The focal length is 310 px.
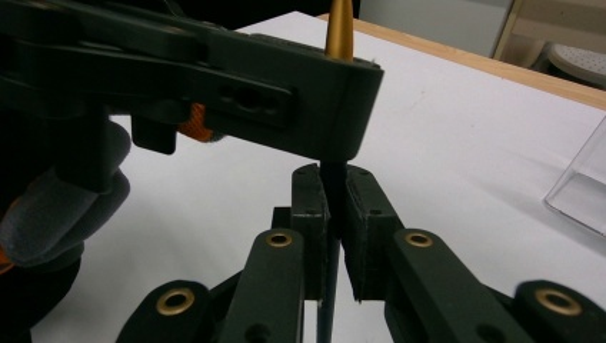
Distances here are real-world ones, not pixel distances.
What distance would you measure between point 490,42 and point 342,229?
4.998 feet

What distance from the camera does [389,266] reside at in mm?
75

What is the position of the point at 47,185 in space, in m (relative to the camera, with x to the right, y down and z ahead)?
(-0.095, 0.005, 0.115)

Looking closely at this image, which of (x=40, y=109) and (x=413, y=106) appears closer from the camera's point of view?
(x=40, y=109)

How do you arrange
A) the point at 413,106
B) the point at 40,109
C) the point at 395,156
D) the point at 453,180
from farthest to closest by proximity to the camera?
the point at 413,106
the point at 395,156
the point at 453,180
the point at 40,109

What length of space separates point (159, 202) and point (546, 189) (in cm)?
31.4

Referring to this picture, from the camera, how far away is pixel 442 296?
0.05m

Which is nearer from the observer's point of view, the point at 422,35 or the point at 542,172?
the point at 542,172

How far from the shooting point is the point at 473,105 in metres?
0.34

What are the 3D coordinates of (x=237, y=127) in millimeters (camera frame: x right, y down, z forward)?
(-17, -12, 83)

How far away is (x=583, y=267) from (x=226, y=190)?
0.26 meters

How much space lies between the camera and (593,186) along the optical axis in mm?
203

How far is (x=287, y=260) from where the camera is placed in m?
0.06

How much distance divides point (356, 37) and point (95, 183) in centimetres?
47.2

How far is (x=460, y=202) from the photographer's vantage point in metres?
0.24

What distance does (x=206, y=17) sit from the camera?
112.1 cm

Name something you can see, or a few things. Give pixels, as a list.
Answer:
- dark handle (330, 207)

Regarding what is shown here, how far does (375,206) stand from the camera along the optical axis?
3.17 inches
